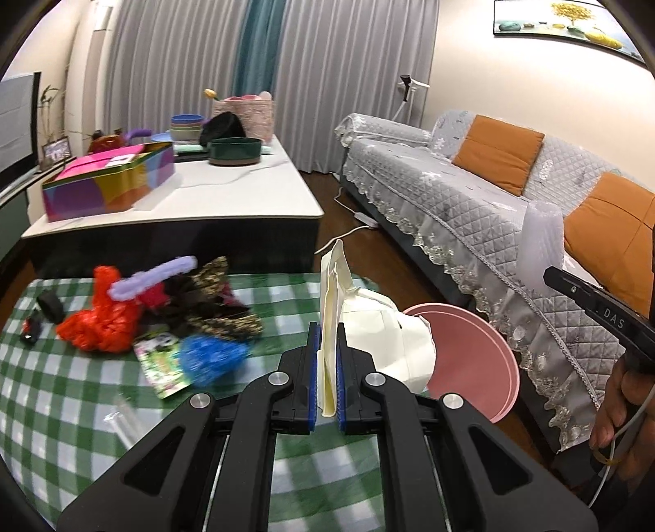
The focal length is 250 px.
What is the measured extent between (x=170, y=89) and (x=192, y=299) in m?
2.121

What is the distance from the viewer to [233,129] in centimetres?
59.8

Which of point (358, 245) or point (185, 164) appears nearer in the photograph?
point (185, 164)

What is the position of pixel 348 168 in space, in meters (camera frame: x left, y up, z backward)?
(-0.135, 0.647, -1.571)

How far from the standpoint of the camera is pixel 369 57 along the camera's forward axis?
1589 mm

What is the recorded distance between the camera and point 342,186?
1.767 meters

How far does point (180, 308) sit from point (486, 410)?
1.574ft

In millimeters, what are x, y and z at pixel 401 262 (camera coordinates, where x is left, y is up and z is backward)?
(-322, 22, -1070)

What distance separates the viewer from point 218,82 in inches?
56.65

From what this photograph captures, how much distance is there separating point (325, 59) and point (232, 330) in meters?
2.191

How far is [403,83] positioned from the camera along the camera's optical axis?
5.602 feet

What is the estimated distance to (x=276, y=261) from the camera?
37.4 centimetres

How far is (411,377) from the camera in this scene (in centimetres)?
16.6

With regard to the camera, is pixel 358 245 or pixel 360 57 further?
pixel 360 57

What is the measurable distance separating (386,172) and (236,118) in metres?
0.756

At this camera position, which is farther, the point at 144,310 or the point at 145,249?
the point at 145,249

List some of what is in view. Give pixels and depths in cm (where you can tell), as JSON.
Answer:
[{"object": "green checked table", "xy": [74, 393]}, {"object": "blue wad", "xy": [213, 356], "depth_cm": 20.0}, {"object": "red plastic bag", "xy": [102, 319]}, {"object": "white coffee table", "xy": [229, 192], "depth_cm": 38.3}, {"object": "printed wrapper", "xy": [162, 360], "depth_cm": 20.5}, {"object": "cream paper bag", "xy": [369, 327], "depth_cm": 17.8}]

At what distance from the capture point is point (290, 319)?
31.3cm
